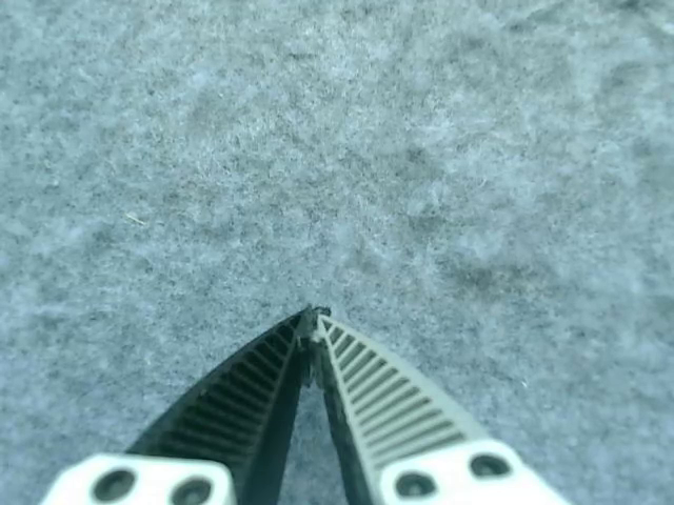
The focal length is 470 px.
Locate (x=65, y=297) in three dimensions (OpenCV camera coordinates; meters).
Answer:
(-0.081, 0.014, 0.143)

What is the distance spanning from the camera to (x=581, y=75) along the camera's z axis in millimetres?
144

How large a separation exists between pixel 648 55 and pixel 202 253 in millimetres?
148

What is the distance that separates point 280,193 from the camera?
0.144m

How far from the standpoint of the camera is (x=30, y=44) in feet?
0.503

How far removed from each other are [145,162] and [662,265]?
15.7 centimetres

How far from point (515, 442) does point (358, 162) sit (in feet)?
0.302

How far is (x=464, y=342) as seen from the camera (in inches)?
5.39

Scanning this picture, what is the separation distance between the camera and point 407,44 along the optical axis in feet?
0.484

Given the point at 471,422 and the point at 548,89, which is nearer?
the point at 471,422

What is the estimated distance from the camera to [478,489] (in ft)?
0.230

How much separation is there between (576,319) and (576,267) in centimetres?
1.5

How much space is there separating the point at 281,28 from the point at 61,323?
0.368ft

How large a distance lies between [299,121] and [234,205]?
0.108ft

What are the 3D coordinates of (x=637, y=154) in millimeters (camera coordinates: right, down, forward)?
(89, -29, 141)

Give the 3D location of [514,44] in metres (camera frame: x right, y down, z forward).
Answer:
(0.054, -0.063, 0.146)

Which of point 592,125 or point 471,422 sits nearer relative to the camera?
point 471,422

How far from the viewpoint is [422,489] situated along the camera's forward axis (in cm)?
7.4

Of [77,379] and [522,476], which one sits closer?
[522,476]

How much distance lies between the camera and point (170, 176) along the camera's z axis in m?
0.146

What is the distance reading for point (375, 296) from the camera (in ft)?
0.457
